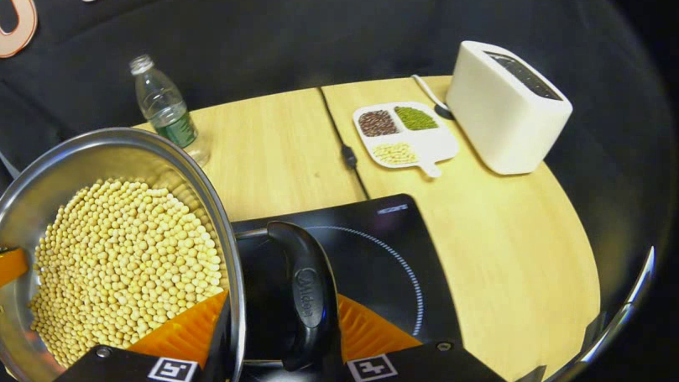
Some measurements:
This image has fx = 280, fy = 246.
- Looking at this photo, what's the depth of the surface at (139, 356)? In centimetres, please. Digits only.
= 5.3
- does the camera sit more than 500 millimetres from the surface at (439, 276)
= no
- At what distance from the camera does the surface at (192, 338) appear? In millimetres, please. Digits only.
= 79
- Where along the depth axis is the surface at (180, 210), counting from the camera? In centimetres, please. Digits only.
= 16.4
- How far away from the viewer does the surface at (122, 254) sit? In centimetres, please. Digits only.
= 13.8
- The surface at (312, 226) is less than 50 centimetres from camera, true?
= yes
